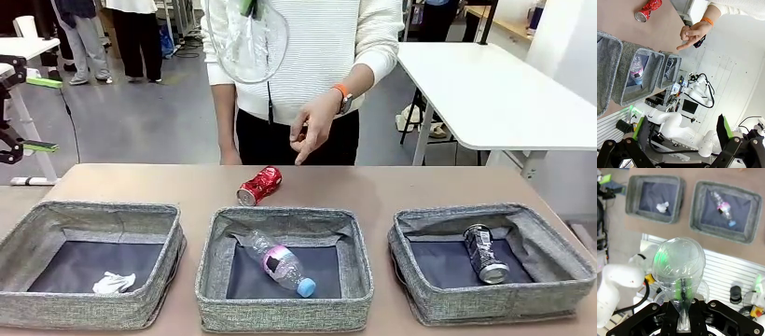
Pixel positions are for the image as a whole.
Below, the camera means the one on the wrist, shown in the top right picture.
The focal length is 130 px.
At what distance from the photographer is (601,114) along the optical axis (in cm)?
30.5

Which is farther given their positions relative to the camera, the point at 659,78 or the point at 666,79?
the point at 666,79

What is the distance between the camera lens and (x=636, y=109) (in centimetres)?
95.4

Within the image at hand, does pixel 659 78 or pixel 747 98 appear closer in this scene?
pixel 659 78

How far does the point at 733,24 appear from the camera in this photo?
8.787 ft

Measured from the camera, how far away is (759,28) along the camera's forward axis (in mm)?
2276

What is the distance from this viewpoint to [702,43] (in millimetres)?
3579

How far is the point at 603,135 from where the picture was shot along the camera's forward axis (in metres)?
0.68

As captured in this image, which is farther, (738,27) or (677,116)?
(738,27)

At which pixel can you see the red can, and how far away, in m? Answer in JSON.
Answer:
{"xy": [648, 8], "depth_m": 0.399}

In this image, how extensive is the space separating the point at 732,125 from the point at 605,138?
3814 mm

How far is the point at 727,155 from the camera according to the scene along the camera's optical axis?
0.255 feet

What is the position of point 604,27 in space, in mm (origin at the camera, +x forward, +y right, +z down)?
(298, -219, -165)

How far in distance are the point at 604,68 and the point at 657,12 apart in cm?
36.9

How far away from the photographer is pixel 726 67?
3579 mm

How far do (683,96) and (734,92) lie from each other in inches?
63.59

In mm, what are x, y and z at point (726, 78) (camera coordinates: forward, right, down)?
(3616, 1334, -152)

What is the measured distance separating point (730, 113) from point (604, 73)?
391.5 centimetres
